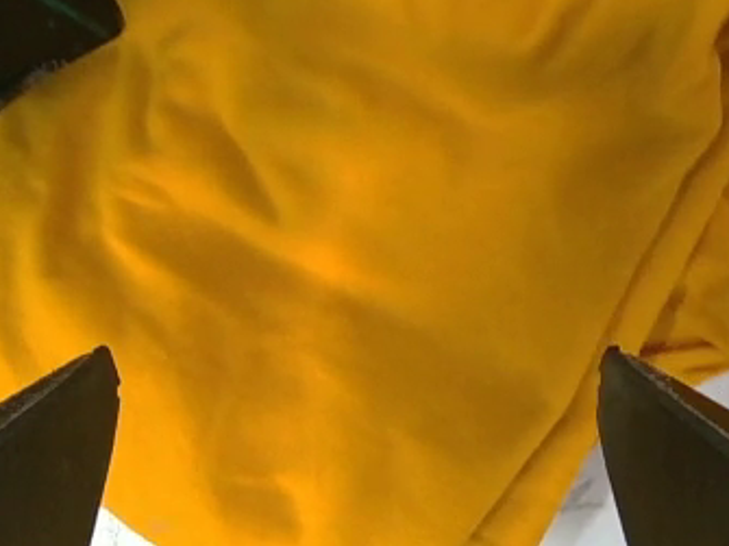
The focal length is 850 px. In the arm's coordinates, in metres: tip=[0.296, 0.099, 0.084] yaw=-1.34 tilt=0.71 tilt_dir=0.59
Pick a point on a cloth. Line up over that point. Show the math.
Cloth: at (523, 27)
Going straight down, the gripper lands at: (405, 320)
Gap right in the picture: about 0.025 m
Gap up in the picture: about 0.059 m
Picture right, in the arm's axes = (cos(yaw), sin(yaw)) = (cos(-1.34), sin(-1.34)) = (0.229, -0.973)
Picture up, in the arm's axes = (-sin(yaw), cos(yaw)) = (0.973, 0.229)
Move = gap right * picture right + gap up * picture up = 0.025 * (0.229, -0.973) + 0.059 * (0.973, 0.229) = (0.063, -0.011) m
Goal = tip + move = (0.296, 0.099) + (0.063, -0.011) = (0.359, 0.088) m
Distance to move = sqrt(0.063^2 + (-0.011)^2) = 0.064 m
Lined up already (within 0.02 m)? 0.064 >= 0.02, so no
